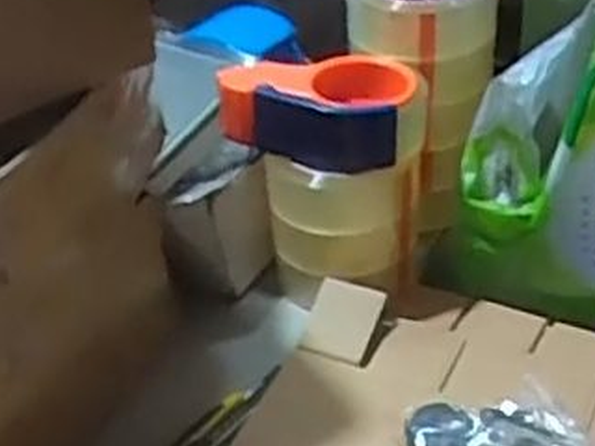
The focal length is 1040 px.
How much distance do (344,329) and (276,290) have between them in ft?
0.32

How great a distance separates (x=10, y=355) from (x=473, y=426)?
11.04 inches

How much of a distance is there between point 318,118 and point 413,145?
79mm

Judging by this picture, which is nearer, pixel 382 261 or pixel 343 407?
pixel 343 407

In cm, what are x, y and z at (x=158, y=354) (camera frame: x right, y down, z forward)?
(-10.1, 9.6, 75.6)

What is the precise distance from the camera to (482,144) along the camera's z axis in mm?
801

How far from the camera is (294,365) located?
29.38 inches

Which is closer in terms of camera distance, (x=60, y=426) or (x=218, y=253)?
(x=60, y=426)

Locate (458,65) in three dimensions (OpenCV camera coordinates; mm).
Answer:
(128, -124, 831)

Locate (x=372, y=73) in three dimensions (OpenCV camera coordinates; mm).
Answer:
(59, -117, 820)

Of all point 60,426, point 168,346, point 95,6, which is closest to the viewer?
point 95,6

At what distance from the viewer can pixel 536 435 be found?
0.62 m

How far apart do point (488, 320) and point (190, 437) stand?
246 millimetres

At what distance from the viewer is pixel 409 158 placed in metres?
0.77

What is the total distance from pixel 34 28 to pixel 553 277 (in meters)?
0.52

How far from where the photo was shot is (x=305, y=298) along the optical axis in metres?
0.83

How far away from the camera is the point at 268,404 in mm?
713

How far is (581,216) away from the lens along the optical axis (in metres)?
0.86

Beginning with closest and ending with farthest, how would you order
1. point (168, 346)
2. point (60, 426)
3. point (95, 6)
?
point (95, 6), point (60, 426), point (168, 346)

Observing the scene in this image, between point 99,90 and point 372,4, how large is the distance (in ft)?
0.91

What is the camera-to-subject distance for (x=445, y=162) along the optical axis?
0.89 meters

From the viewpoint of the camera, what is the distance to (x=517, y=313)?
0.79 metres

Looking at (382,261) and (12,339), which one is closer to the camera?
(12,339)
